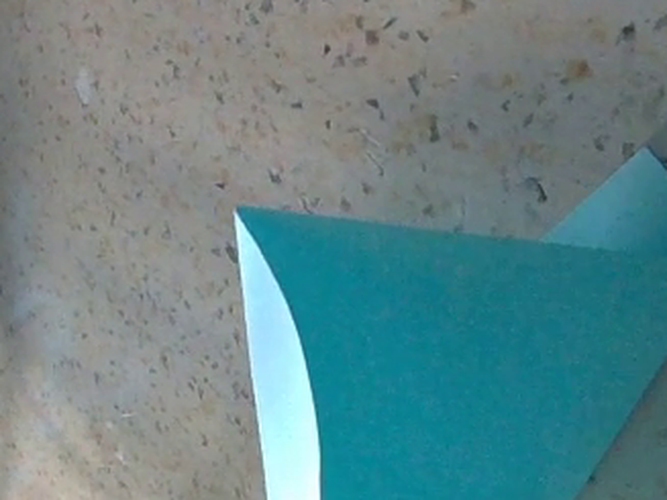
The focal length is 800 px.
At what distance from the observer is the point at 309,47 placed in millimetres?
156

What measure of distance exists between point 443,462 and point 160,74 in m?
0.123

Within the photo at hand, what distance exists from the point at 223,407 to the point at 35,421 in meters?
0.137

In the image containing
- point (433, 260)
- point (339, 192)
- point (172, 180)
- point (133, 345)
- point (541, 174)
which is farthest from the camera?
point (133, 345)

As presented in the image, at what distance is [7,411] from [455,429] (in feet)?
0.889

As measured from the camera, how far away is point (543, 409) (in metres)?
0.116

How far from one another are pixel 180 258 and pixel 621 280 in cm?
12.5

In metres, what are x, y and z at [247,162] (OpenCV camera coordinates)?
(-0.019, -0.019, 0.178)

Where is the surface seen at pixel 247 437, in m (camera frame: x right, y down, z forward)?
(-0.022, 0.048, 0.203)

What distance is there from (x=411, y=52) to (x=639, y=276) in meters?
0.056

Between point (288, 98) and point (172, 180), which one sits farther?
point (172, 180)

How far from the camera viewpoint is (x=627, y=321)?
4.40 inches

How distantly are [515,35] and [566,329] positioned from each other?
0.046 meters

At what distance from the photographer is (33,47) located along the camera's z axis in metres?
0.238

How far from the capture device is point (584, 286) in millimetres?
108

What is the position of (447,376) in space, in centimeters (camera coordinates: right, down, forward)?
(1.5, 1.7, 10.6)

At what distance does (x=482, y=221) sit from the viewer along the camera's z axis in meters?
0.137

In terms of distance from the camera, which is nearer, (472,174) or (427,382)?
(427,382)

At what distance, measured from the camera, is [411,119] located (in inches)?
5.60

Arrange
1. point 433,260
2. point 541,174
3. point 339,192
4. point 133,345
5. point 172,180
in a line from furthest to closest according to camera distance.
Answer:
point 133,345 > point 172,180 > point 339,192 > point 541,174 > point 433,260

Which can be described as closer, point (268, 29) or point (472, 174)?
point (472, 174)

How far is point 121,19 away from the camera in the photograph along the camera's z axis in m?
0.201

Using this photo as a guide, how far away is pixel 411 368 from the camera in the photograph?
0.338 feet
